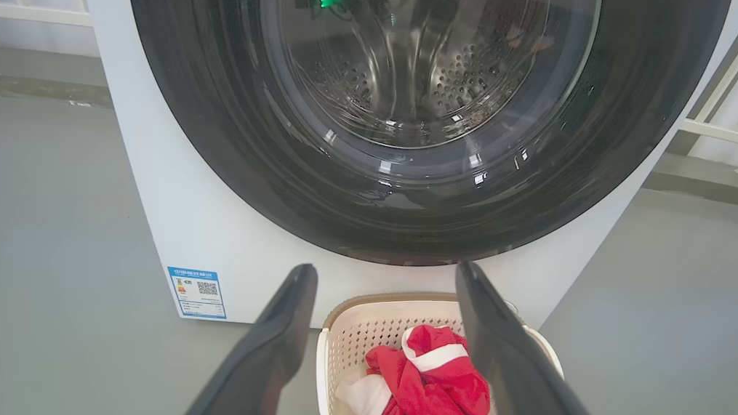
<question>What distance is there between the steel drum near 421,57 and the spot at pixel 730,113?</question>
<answer>54.5 inches.</answer>
<question>Tell me how far it is between the spot at pixel 447,129 and the spot at pixel 703,175.</question>
<answer>49.1 inches.</answer>
<question>the spot at pixel 295,121 or the spot at pixel 730,113 nearer to camera</question>
<answer>The spot at pixel 295,121.</answer>
